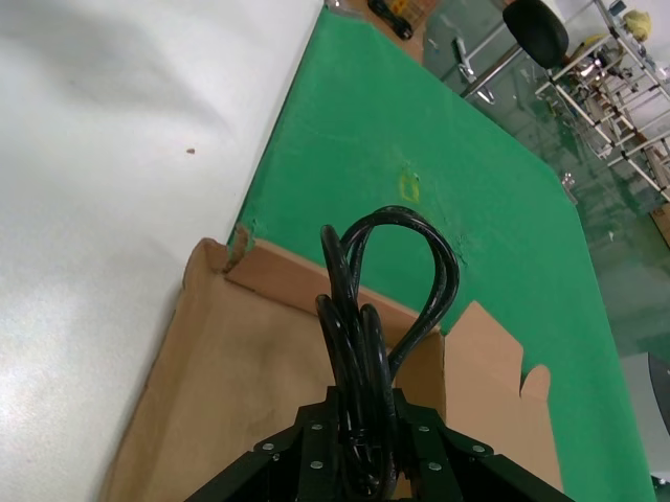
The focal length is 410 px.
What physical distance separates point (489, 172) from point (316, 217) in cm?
37.5

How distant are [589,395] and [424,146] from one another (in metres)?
0.390

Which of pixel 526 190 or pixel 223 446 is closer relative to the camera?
pixel 223 446

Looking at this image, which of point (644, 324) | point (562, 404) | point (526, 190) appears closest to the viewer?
point (562, 404)

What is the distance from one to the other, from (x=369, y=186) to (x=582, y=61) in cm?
450.4

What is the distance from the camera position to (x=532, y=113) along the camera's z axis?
357.4 cm

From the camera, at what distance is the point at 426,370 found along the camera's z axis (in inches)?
13.20

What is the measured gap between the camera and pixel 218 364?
272mm

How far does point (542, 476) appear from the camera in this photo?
401 millimetres

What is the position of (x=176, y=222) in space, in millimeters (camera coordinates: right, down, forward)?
(-122, -24, 311)

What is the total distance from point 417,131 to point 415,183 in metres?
0.104

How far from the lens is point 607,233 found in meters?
3.313

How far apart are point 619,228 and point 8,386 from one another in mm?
4199

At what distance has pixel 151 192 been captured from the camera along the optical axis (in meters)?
0.310

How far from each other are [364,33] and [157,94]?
0.375m

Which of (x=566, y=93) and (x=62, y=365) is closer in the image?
(x=62, y=365)

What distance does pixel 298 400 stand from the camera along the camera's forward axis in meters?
0.296

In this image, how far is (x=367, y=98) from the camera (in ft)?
1.748

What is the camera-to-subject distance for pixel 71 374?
0.232 metres

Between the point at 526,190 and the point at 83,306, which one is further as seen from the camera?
the point at 526,190

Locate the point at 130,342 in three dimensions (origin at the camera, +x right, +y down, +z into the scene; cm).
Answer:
(-13.0, 5.6, 25.6)

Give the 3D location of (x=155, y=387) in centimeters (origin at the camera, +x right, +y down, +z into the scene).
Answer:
(-9.3, 6.9, 20.9)

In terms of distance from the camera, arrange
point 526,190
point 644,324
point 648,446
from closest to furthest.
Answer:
point 526,190 < point 648,446 < point 644,324
